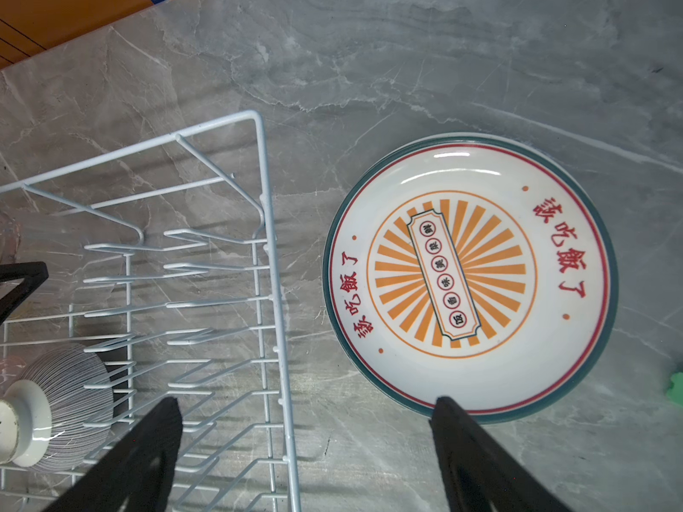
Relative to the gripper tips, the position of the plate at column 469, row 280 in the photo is higher.
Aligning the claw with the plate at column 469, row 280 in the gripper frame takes 0.116 m right and 0.025 m down.
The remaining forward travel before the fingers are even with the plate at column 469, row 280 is 0.111 m.
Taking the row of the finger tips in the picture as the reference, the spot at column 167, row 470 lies below it.
